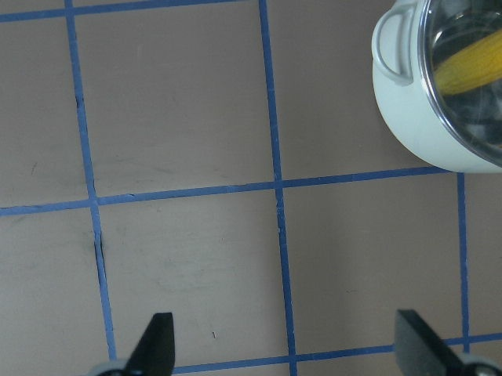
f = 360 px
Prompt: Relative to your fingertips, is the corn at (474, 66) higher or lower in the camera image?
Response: higher

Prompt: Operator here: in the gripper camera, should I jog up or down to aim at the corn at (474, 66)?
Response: up

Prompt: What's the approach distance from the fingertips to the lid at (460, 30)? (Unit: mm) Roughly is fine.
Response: about 278 millimetres

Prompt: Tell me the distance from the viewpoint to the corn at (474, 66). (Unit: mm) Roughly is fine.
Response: about 375 millimetres

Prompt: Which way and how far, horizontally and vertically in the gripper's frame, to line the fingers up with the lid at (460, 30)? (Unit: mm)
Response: 227 millimetres right, 212 millimetres up

